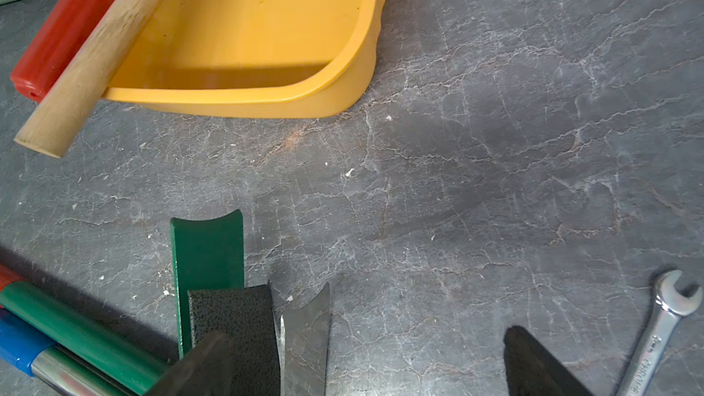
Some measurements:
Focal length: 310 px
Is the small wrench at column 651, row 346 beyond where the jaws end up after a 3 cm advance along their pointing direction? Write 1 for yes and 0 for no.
1
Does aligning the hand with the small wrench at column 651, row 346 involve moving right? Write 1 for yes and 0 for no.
1
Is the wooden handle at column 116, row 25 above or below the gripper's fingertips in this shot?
above
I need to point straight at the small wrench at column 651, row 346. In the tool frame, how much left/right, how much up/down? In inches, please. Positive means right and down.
6.1, 2.4
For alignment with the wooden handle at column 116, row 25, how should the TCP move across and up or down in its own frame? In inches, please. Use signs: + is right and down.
-6.5, -3.2
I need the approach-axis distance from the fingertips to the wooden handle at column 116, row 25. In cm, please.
16.5
